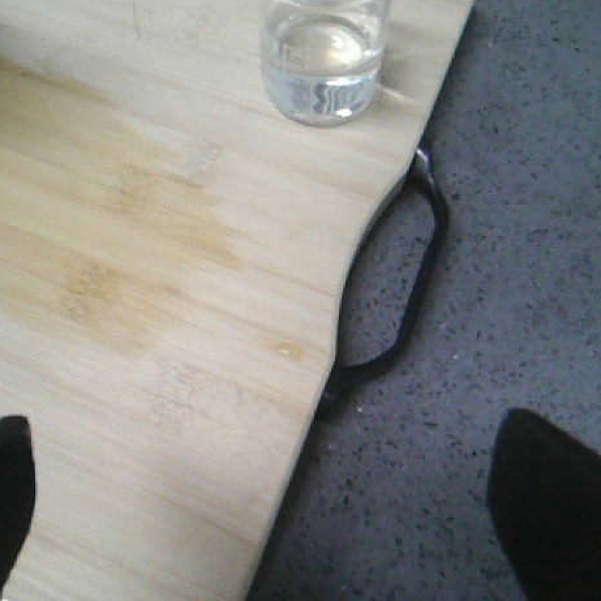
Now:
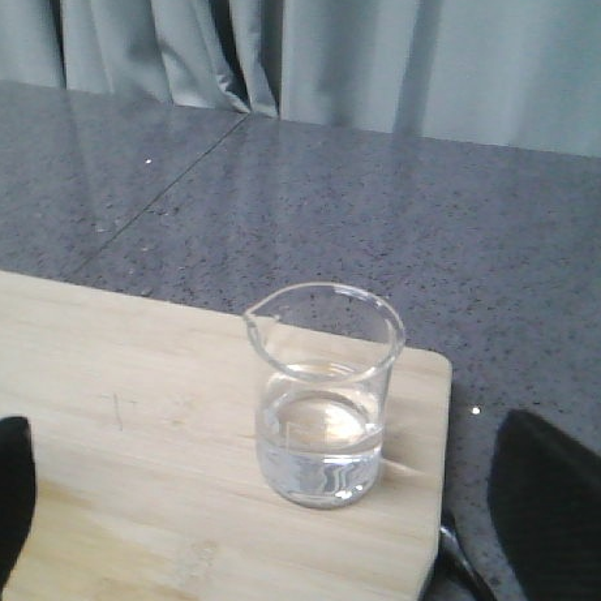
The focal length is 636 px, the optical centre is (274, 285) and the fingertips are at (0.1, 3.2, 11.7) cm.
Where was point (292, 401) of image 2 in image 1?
[299, 23]
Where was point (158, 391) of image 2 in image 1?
[175, 3]
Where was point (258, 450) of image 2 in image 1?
[262, 68]
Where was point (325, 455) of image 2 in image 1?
[320, 78]
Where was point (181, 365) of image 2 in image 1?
out of view
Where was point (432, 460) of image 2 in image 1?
[427, 90]
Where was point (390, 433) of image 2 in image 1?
[393, 61]
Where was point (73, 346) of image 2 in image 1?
out of view
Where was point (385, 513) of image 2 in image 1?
[370, 134]
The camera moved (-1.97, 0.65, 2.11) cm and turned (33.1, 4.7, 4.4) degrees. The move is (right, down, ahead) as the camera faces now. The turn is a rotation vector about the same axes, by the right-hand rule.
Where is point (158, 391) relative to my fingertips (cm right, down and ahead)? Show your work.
In image 1: (175, 3)
Lens distortion: small
With the camera's turn undone = (175, 3) rotated by (-33.1, -4.7, -4.4) degrees = (122, 396)
Shift in x = 122 - 158 = -36 px
Pixels from centre = 122 - 274 = -152 px
Depth = (focal length × move right - pixels from centre × move ahead) / shift = (636 × (-1.97) - (-152) × 2.11) / (-36) = (-1252.92 - (-320.72)) / (-36) = -932.2 / (-36) = 25.9 cm
Right of the camera = (x - centre x) × depth / focal length = (158 - 274) × 25.9 / 636 = -4.7 cm
Down from the camera = (y - centre y) × depth / focal length = (391 - 285) × 25.9 / 636 = 4.3 cm
From the fingertips = (right, down, depth) - fingertips = (-4.7, 4.3, 25.9) - (0.1, 3.2, 11.7) = (-4.8, 1.1, 14.2) cm
Is that point where the fingertips would close? no
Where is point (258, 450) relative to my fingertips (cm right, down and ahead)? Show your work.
In image 1: (262, 68)
Lens distortion: small
With the camera's turn undone = (262, 68) rotated by (-33.1, -4.7, -4.4) degrees = (207, 450)
Shift in x = 207 - 258 = -51 px
Pixels from centre = 207 - 274 = -67 px
Depth = (focal length × move right - pixels from centre × move ahead) / shift = (636 × (-1.97) - (-67) × 2.11) / (-51) = (-1252.92 - (-141.37)) / (-51) = -1111.55 / (-51) = 21.8 cm
Right of the camera = (x - centre x) × depth / focal length = (258 - 274) × 21.8 / 636 = -0.5 cm
Down from the camera = (y - centre y) × depth / focal length = (450 - 285) × 21.8 / 636 = 5.7 cm
From the fingertips = (right, down, depth) - fingertips = (-0.5, 5.7, 21.8) - (0.1, 3.2, 11.7) = (-0.6, 2.5, 10.1) cm
Is that point where the fingertips would close? no
